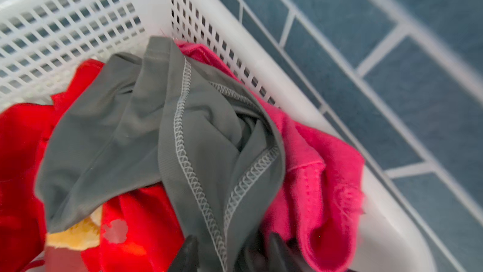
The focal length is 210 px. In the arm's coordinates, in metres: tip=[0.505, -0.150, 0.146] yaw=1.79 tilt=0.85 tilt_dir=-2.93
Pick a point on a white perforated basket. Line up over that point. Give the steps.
White perforated basket: at (13, 41)
Where the gripper would land: (227, 238)
Gap right in the picture: about -0.195 m
Gap up in the picture: about 0.151 m
Picture right, in the arm's axes = (cos(yaw), sin(yaw)) = (cos(1.79), sin(1.79)) = (-0.217, 0.976)
Picture up, in the arm's axes = (-sin(yaw), cos(yaw)) = (-0.976, -0.217)
Move = gap right * picture right + gap up * picture up = -0.195 * (-0.217, 0.976) + 0.151 * (-0.976, -0.217) = (-0.105, -0.223) m
Goal = tip + move = (0.505, -0.150) + (-0.105, -0.223) = (0.400, -0.373) m
Length of the move = sqrt((-0.105)^2 + (-0.223)^2) = 0.246 m
Already lined up (within 0.02 m)? 0.246 >= 0.02, so no
